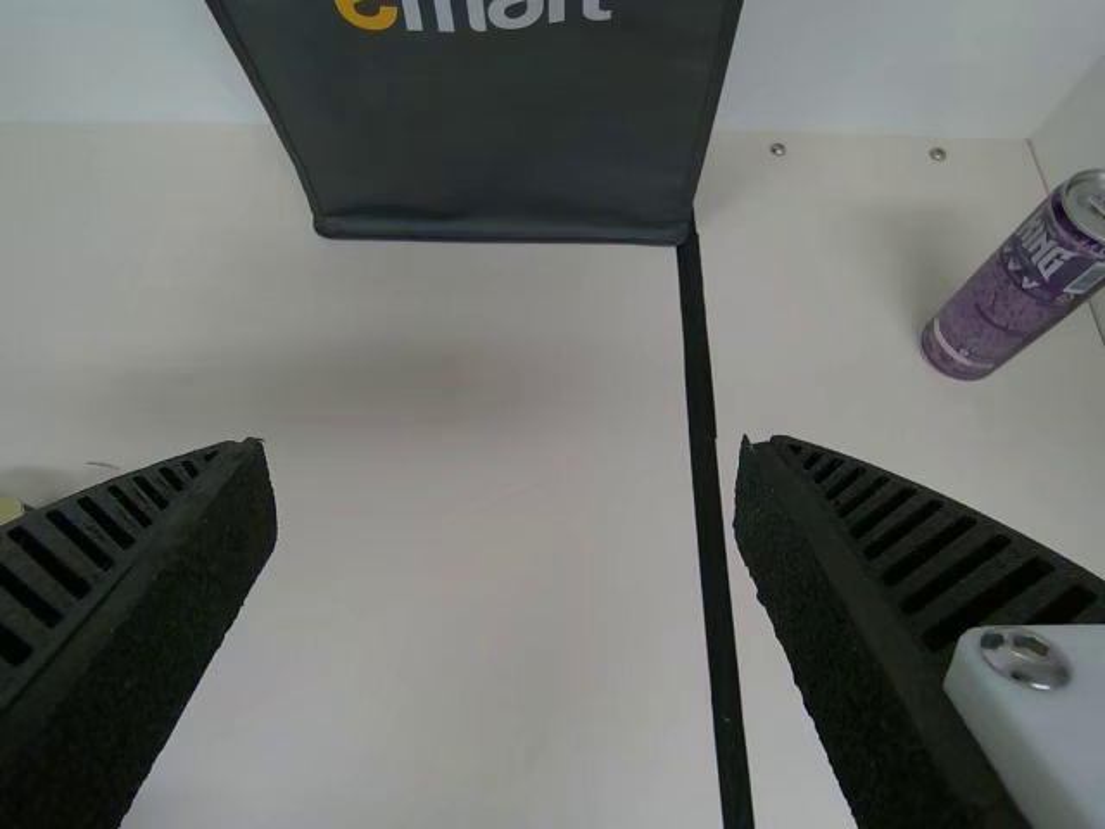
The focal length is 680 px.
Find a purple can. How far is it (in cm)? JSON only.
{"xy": [1045, 272], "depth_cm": 39.2}
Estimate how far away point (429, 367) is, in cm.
49.1
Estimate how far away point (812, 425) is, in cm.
47.9
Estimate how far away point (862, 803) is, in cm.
7.1
